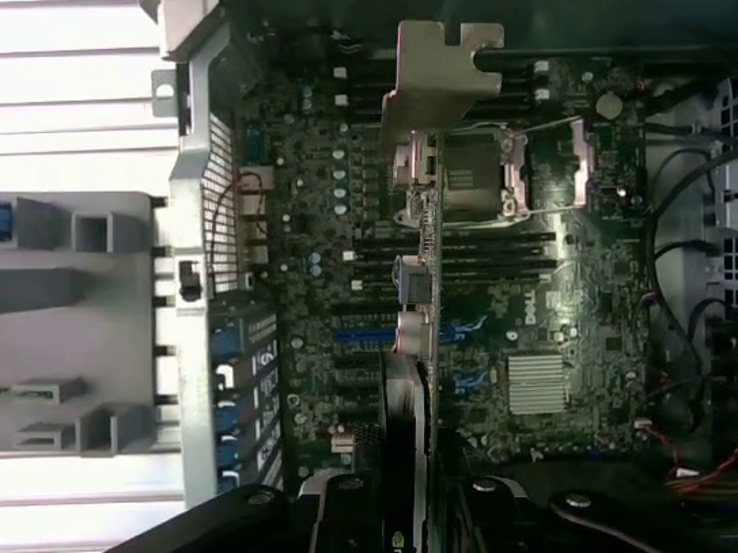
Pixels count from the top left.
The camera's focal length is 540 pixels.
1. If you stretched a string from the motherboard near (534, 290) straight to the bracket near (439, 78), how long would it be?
31.2 cm
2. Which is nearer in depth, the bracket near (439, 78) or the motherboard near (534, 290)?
the bracket
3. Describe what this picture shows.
A black gripper holds an expansion card with a metal bracket over the open case of a computer, with a green circuit board below.
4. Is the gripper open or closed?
Closed on a card
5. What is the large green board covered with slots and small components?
A computer motherboard
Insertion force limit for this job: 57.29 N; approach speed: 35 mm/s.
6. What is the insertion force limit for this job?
The insertion force limit is 57.29 N.
